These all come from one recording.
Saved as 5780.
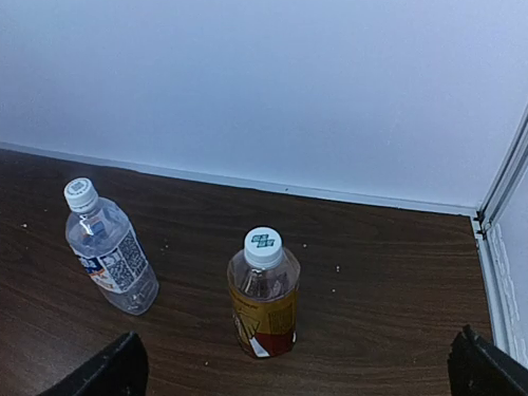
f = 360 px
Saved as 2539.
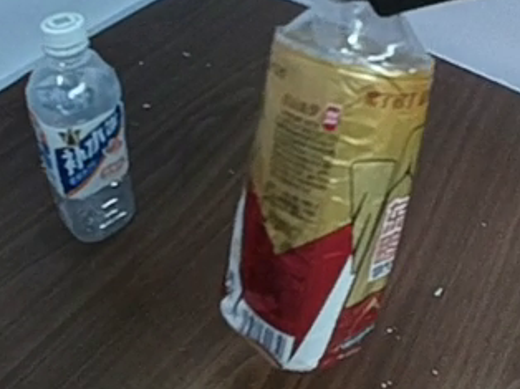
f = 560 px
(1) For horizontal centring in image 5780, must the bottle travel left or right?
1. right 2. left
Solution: 1
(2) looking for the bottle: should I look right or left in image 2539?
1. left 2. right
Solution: 1
